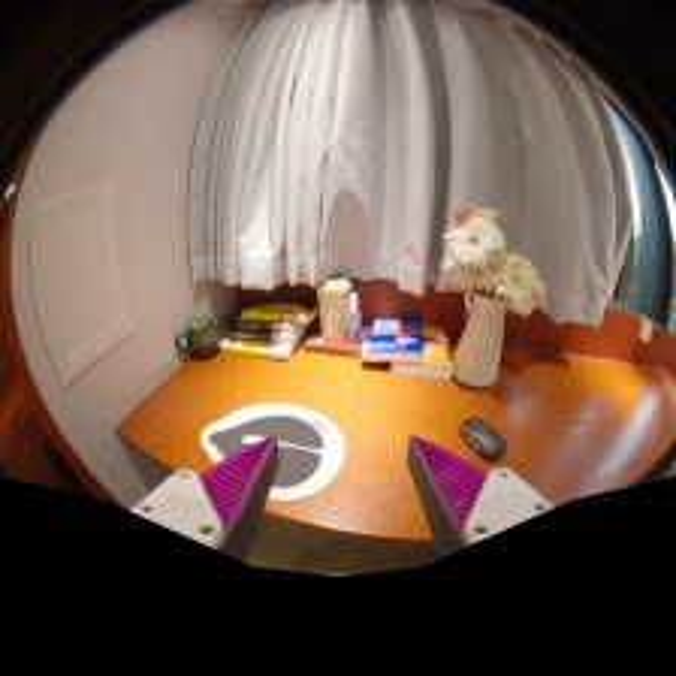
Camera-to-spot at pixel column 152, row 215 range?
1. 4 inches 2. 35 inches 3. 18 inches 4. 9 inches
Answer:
3
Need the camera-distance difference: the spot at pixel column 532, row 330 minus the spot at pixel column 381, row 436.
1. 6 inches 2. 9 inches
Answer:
2
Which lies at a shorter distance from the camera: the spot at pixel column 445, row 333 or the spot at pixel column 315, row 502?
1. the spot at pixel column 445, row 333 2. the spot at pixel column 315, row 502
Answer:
2
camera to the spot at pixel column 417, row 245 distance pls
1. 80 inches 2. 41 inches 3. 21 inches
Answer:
3
